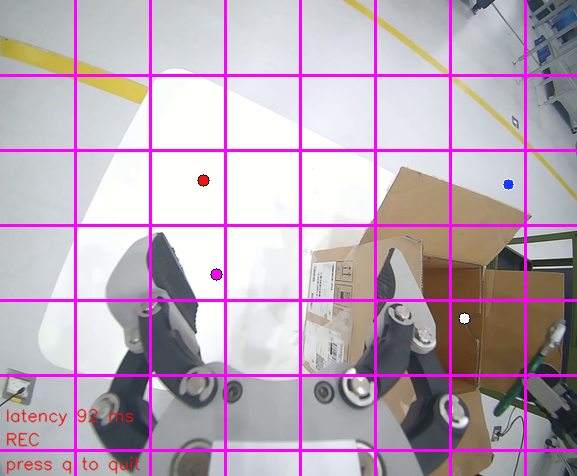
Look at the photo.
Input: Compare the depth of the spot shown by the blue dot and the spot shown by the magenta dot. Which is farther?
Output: the spot shown by the blue dot
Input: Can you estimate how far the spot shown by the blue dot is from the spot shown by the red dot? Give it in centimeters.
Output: 280.0 cm
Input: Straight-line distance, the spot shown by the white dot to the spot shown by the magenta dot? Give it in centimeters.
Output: 51.1 cm
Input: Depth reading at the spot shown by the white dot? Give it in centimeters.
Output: 42.2 cm
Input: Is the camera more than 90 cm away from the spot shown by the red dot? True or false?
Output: false
